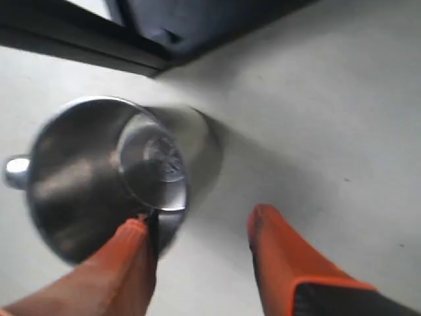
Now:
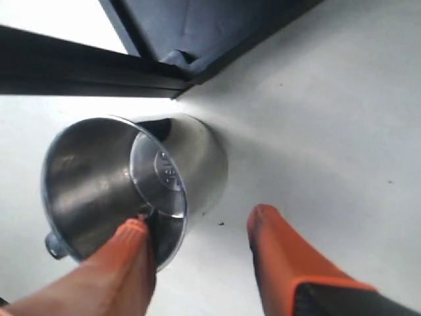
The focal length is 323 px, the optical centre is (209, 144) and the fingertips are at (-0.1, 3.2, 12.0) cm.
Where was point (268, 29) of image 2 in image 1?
[255, 21]
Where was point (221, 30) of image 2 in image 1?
[210, 17]
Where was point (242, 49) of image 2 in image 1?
[226, 38]
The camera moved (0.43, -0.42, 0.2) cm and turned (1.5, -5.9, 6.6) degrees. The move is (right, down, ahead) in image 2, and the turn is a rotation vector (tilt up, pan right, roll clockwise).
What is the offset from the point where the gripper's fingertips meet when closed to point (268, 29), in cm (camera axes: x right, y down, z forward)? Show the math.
In image 1: (255, 21)
Lens distortion: small
Corrected for the turn = (255, 21) rotated by (-1.5, 5.9, -6.6) degrees = (275, 22)
Shift in x = 275 − 268 = 7 px, too small to triangulate
Estimated depth ≈ 18.1 cm
Right of the camera = (x − centre x) × depth ÷ focal length = (268 − 209) × 18.1 ÷ 323 = 3.3 cm
Down from the camera = (y − centre y) × depth ÷ focal length = (29 − 144) × 18.1 ÷ 323 = -6.4 cm
From the fingertips = (right, down, depth) − fingertips = (3.3, -6.4, 18.1) − (-0.1, 3.2, 12.0) = (3.4, -9.6, 6.1) cm
Would the fingertips close on that exact spot? no
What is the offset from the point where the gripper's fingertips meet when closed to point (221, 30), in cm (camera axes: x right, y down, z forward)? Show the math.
In image 1: (210, 17)
Lens distortion: small
Corrected for the turn = (210, 17) rotated by (-1.5, 5.9, -6.6) degrees = (229, 25)
Shift in x = 229 − 221 = 8 px, too small to triangulate
Estimated depth ≈ 18.7 cm
Right of the camera = (x − centre x) × depth ÷ focal length = (221 − 209) × 18.7 ÷ 323 = 0.7 cm
Down from the camera = (y − centre y) × depth ÷ focal length = (30 − 144) × 18.7 ÷ 323 = -6.6 cm
From the fingertips = (right, down, depth) − fingertips = (0.7, -6.6, 18.7) − (-0.1, 3.2, 12.0) = (0.8, -9.8, 6.7) cm
Would the fingertips close on that exact spot? no
